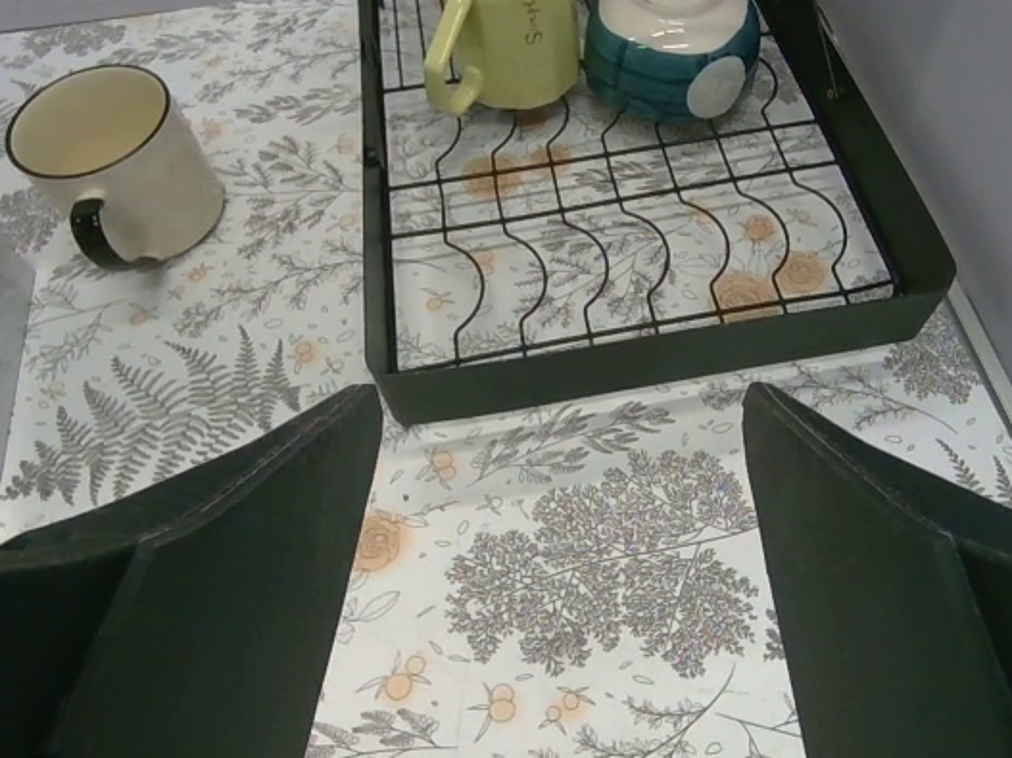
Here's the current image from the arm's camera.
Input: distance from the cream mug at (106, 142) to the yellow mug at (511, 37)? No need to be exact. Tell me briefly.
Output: They're about 25cm apart.
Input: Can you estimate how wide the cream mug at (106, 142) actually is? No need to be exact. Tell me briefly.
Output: 8cm or so.
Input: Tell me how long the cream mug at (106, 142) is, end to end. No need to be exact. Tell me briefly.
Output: My estimate is 12cm.
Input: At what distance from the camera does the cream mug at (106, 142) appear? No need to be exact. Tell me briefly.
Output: I'd say 45cm.
